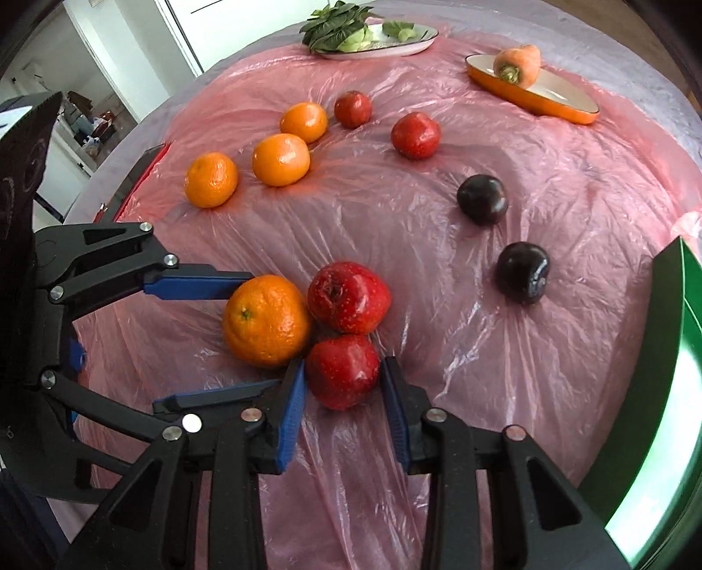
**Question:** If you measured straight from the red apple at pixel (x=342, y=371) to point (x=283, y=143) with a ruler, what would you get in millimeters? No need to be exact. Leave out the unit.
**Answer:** 150

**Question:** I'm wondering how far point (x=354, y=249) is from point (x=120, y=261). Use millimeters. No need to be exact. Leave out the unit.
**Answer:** 118

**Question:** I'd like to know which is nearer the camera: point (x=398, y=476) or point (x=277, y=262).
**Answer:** point (x=398, y=476)

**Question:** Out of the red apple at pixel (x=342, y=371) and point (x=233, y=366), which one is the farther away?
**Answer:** point (x=233, y=366)

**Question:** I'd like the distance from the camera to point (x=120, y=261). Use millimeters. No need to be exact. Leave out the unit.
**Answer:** 94

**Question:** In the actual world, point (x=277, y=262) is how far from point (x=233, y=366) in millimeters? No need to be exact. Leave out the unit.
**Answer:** 60

